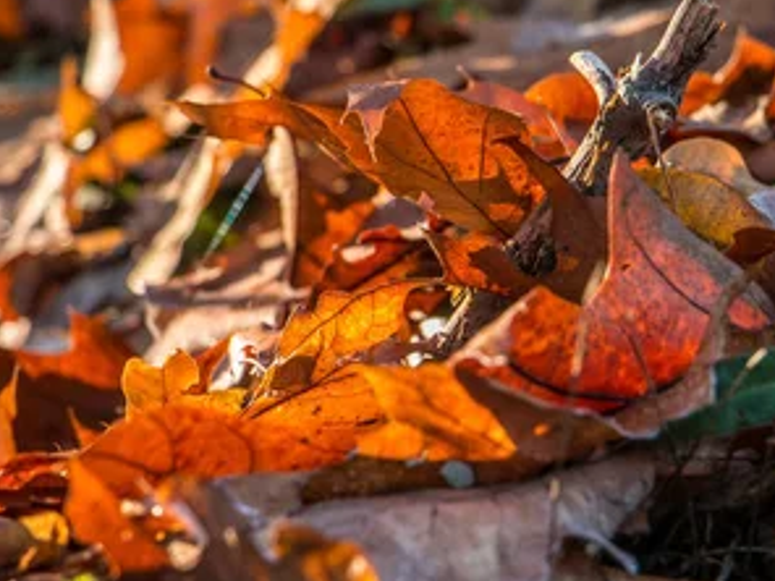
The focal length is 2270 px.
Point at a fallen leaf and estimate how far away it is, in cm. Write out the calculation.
Location: (443, 537)
Endpoints: (208, 548), (648, 495)
Size in the image = sqrt((648 - 208)^2 + (548 - 495)^2) = 443 px
Actual size: about 11.7 cm
Distance from the camera = focal length * actual size / size in the image = 2270 * 11.7 / 443 = 60.0 cm
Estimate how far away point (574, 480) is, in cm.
61.2
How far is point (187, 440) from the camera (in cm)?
61.6
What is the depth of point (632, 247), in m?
0.624
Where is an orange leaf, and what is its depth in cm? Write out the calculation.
Location: (407, 147)
Endpoints: (179, 103), (538, 181)
Size in the image = sqrt((538 - 179)^2 + (181 - 103)^2) = 367 px
Actual size: about 11.2 cm
Distance from the camera = focal length * actual size / size in the image = 2270 * 11.2 / 367 = 69.3 cm
